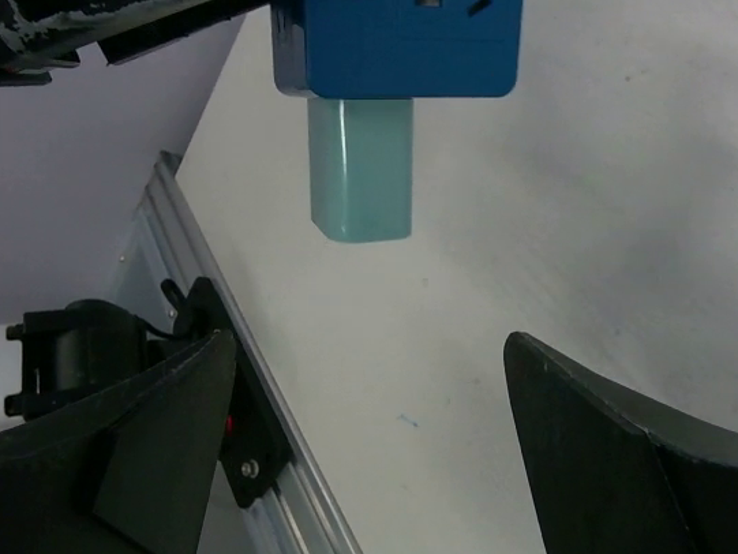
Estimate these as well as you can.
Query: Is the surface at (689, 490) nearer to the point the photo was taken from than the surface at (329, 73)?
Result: yes
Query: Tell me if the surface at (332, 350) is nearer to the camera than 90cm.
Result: yes
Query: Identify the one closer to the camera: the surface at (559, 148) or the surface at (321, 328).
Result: the surface at (559, 148)
